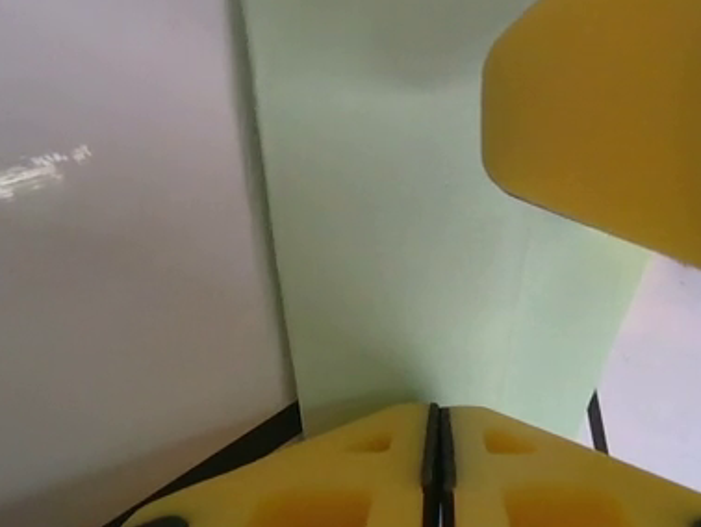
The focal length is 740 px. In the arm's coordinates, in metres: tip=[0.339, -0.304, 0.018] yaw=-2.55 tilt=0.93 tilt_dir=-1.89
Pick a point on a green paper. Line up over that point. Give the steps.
Green paper: pixel (431, 288)
Going straight down, the gripper lands at: (392, 424)
Error right in the picture ≈ 0.006 m
Error up in the picture ≈ 0.019 m
Picture right, in the arm's axes = (cos(yaw), sin(yaw)) = (cos(-2.55), sin(-2.55)) = (-0.830, -0.558)
Picture up, in the arm's axes = (-sin(yaw), cos(yaw)) = (0.558, -0.830)
Move = error right · picture right + error up · picture up = 0.006 · (-0.830, -0.558) + 0.019 · (0.558, -0.830) = (0.006, -0.019) m
Goal = tip + move = (0.339, -0.304) + (0.006, -0.019) = (0.345, -0.323) m
Distance to move = √(0.006² + (-0.019)²) = 0.01992 m
Lined up already (within 0.02 m)? 0.01992 < 0.02, so yes
